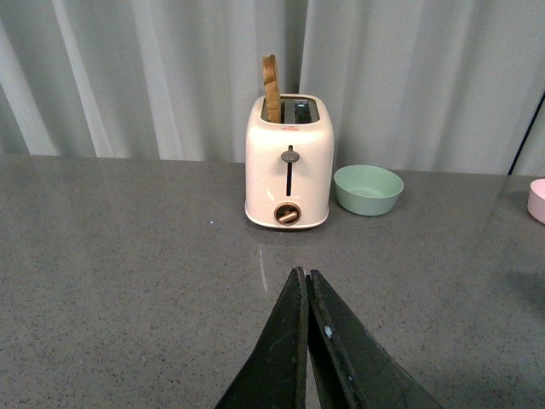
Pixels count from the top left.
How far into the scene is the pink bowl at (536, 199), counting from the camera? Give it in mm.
575 mm
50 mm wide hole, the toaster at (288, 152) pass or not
No
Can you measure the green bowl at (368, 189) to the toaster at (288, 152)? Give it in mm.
273 mm
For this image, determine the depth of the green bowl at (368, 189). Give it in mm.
654 mm
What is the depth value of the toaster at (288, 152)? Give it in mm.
438 mm
